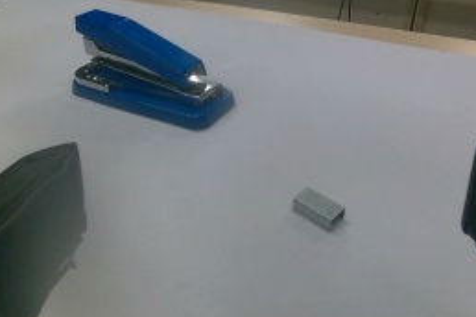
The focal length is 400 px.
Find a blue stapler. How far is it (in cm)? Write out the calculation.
Position in the image: (142, 76)
Edges: (140, 112), (161, 38)
Size in pixels = √((161 − 140)² + (112 − 38)²) = 77 px
Real size ≈ 5.7 cm
Distance from the camera = focal length × real size / size in pixels = 400 × 5.7 / 77 = 29.6 cm
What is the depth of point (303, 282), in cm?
17.5
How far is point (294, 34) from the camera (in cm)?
42.3
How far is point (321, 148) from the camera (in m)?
0.26
